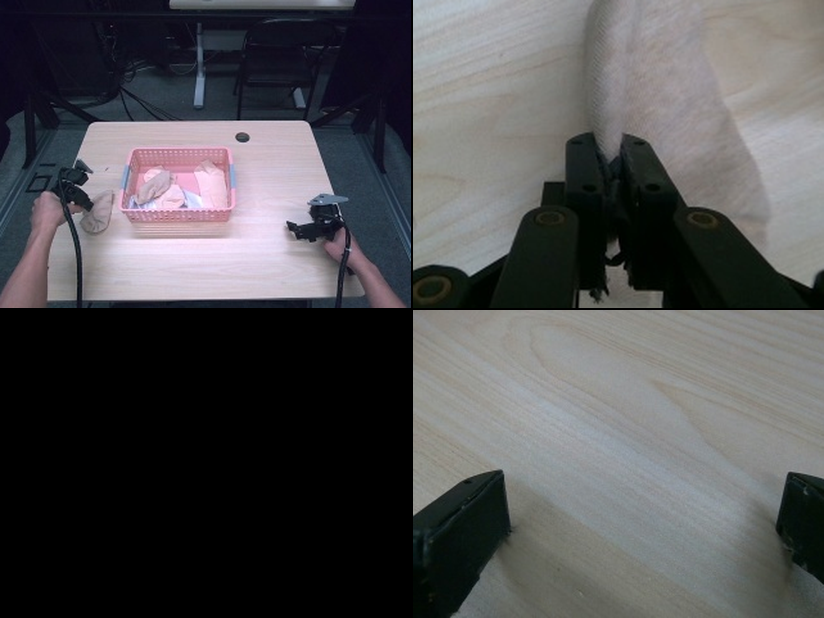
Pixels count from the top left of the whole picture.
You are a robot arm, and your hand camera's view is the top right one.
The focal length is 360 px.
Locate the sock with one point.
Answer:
(662, 103)

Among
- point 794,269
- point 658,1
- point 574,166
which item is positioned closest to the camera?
point 574,166

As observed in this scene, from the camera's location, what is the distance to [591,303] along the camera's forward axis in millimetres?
137

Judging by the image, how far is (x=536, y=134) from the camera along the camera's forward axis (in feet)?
0.426

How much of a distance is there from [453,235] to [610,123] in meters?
0.076

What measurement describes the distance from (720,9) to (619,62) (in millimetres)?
54

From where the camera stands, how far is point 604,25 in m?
0.101

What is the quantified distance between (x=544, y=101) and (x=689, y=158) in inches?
2.13

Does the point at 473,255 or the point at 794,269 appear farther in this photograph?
the point at 794,269

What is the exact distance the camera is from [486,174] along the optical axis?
0.423ft

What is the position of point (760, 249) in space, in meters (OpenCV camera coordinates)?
(0.053, 0.036, 0.145)

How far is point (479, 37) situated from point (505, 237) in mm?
75

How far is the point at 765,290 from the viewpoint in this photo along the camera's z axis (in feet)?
0.189

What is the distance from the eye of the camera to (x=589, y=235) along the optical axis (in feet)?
0.262

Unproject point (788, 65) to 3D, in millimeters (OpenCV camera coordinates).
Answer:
(62, -33, 141)

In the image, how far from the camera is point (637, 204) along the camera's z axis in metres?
0.080

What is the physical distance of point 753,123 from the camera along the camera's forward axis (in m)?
0.142

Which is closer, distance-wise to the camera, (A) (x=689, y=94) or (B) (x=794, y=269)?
(A) (x=689, y=94)
